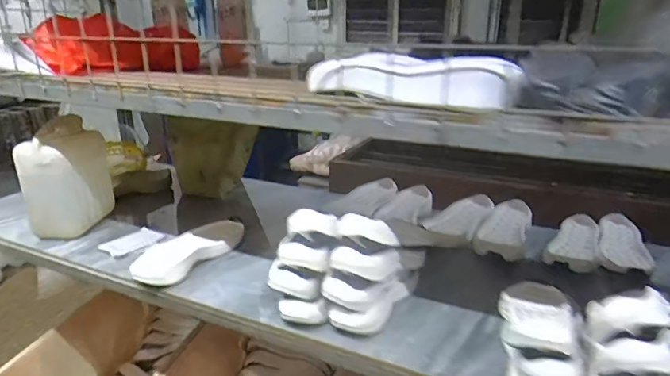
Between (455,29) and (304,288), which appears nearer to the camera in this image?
(455,29)

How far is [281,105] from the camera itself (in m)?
0.643

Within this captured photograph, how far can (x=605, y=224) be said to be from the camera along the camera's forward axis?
108.6 cm

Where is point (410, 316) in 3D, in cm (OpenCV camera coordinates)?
(13.7, 23.1, 81.4)

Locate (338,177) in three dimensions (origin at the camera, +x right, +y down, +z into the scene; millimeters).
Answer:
(17, -52, 2184)

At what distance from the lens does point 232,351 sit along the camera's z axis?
1.504 metres

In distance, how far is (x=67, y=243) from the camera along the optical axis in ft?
3.572

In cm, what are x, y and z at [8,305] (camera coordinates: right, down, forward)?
(-168.8, 60.9, 232.9)

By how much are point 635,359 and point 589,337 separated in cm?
17.9

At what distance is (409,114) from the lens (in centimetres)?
56.0

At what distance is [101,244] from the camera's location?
105.9 cm

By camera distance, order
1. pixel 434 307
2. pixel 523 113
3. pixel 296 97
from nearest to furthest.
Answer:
pixel 523 113 < pixel 296 97 < pixel 434 307

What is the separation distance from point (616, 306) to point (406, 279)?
38.1 cm

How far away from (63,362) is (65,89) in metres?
1.039

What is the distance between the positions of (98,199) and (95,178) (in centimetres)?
5.8

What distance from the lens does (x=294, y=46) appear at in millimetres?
618

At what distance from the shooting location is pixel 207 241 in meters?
1.014

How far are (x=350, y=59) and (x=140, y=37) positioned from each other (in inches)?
14.06

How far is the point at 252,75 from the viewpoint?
659 mm

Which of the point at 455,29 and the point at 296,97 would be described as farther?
the point at 296,97

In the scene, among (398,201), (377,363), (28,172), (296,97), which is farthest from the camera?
(398,201)

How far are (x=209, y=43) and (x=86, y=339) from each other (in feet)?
4.452

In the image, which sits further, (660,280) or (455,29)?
(660,280)
